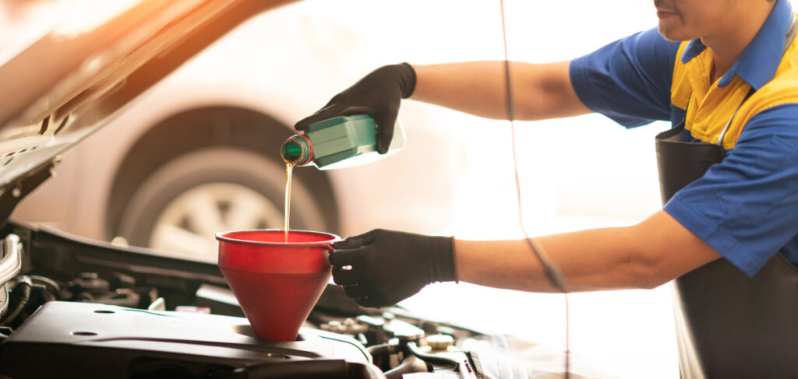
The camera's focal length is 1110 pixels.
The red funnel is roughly 0.18 m across.
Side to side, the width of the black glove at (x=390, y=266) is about 0.11 m.
